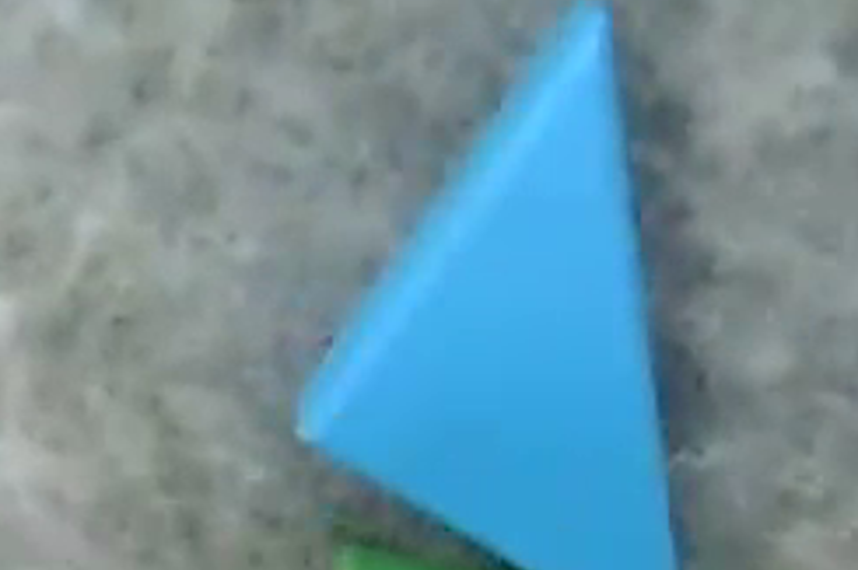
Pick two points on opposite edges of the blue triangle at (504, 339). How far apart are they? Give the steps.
True size ≈ 2.2 cm
Opposite edges: (322, 361), (646, 323)
Size in the image = √((646 - 322)² + (361 - 323)²) = 326 px
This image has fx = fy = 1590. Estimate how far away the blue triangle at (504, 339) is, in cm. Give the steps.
Depth = focal length · true size / size in the image = 1590 · 2.2 / 326 = 10.7 cm
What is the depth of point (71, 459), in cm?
12.0
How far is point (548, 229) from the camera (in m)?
0.104
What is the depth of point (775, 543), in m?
0.122
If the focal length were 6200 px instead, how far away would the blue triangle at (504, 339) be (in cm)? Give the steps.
Depth = focal length · true size / size in the image = 6200 · 2.2 / 326 = 41.8 cm
